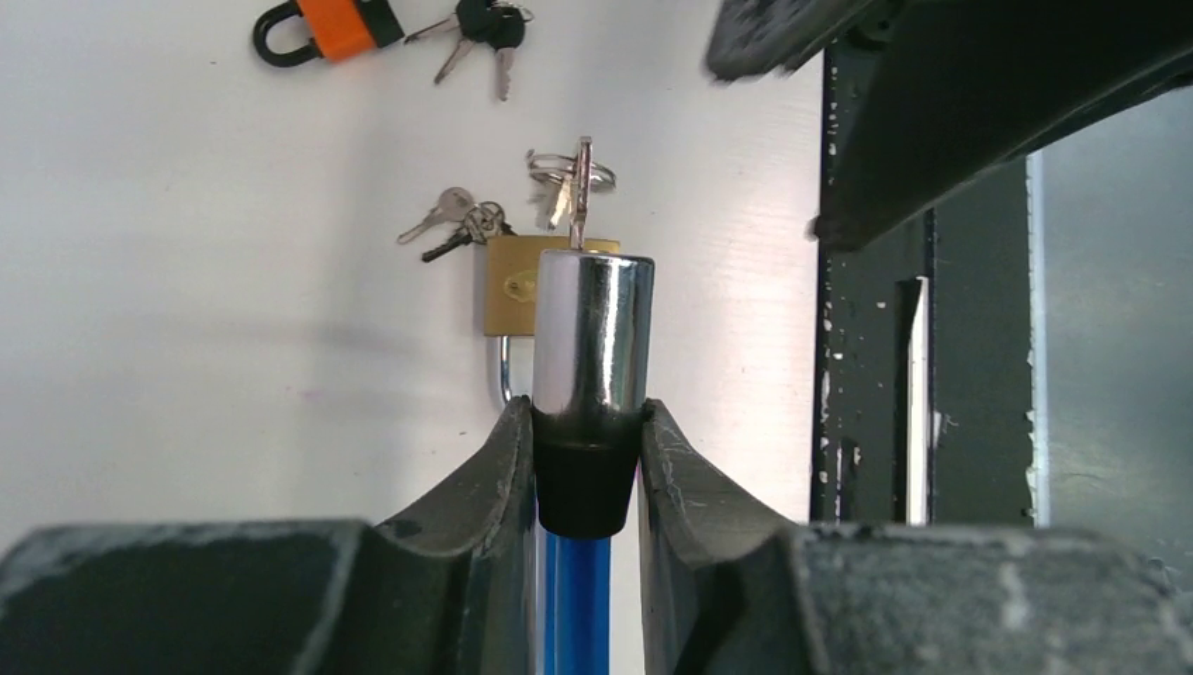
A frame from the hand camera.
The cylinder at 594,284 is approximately 2.3 cm in width.
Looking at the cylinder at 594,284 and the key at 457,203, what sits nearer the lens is the cylinder.
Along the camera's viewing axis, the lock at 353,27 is 30.6 cm out.
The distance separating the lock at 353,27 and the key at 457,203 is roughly 10.2 cm.
